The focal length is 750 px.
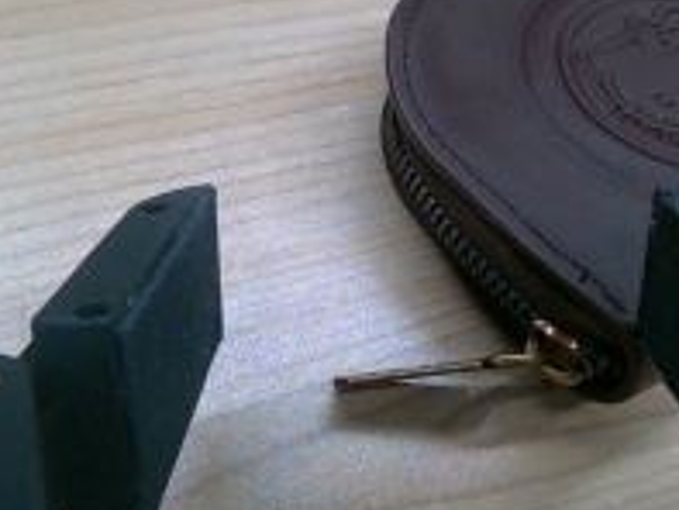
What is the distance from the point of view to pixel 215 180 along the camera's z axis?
147 millimetres

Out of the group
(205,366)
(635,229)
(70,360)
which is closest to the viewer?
(70,360)

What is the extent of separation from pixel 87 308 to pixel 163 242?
0.014 meters

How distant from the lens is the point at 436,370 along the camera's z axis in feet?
0.403

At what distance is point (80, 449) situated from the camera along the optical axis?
7.3 cm

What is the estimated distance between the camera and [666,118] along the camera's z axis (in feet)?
0.426

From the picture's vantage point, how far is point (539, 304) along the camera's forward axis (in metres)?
0.120

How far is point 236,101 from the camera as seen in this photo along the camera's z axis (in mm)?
159

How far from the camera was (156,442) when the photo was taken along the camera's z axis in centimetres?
7.9

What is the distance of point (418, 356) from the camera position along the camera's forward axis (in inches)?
5.21

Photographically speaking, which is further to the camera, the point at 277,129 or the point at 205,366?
the point at 277,129

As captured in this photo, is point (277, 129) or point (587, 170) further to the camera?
point (277, 129)

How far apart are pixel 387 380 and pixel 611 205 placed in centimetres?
4.7

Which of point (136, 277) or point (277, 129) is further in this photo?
point (277, 129)

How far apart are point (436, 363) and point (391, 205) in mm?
38

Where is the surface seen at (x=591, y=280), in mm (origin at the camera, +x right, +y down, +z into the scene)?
(39, 4, 114)

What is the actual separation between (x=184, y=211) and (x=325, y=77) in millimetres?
81

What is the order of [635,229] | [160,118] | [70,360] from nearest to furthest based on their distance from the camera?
[70,360]
[635,229]
[160,118]

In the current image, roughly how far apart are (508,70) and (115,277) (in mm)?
85

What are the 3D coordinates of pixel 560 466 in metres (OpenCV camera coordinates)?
(0.036, 0.035, 0.124)

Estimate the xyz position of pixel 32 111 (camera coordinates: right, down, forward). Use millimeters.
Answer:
(-62, -29, 152)

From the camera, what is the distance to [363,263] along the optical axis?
0.462 ft

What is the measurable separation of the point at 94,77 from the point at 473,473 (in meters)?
0.109
